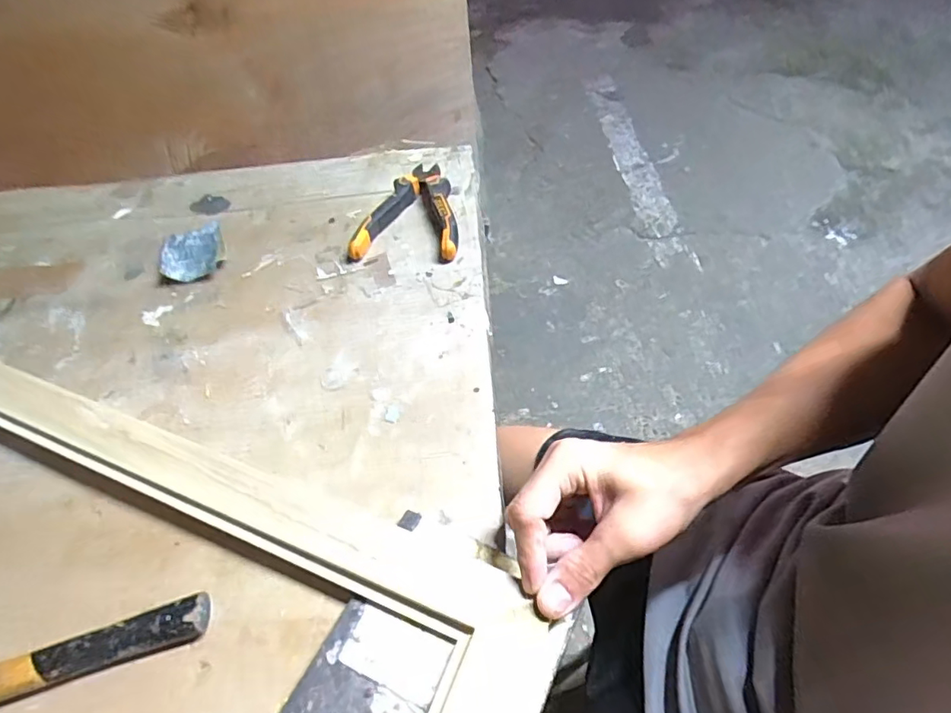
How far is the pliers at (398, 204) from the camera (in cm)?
55.0
